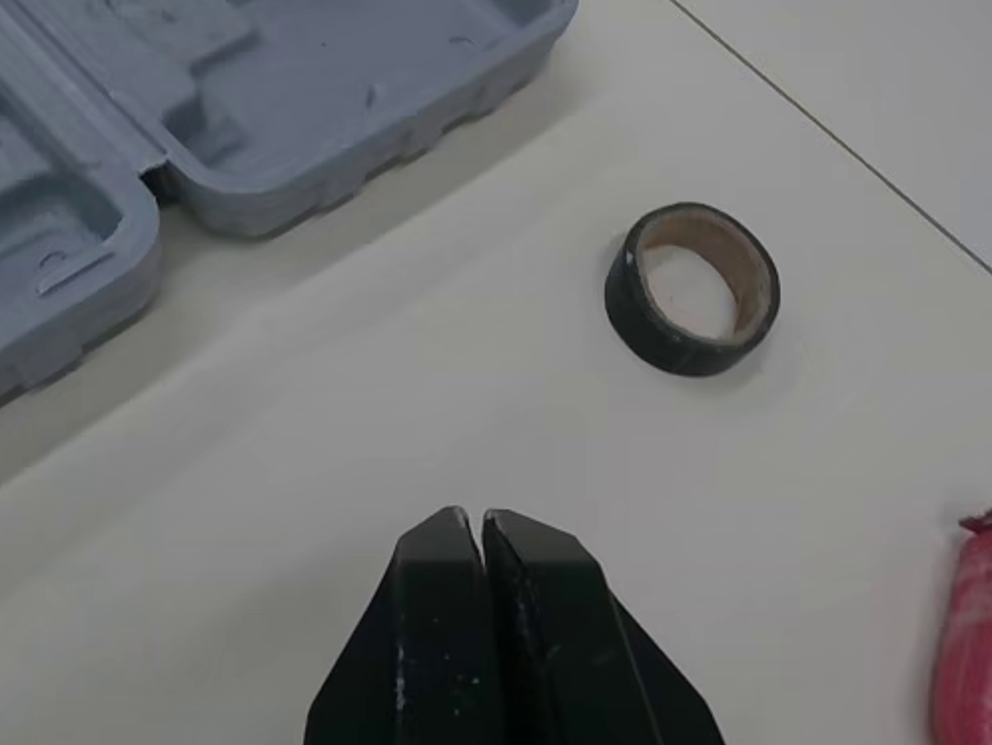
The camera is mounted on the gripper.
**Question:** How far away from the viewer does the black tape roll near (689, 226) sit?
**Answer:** roughly 19.3 centimetres

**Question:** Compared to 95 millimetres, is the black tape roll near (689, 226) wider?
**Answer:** no

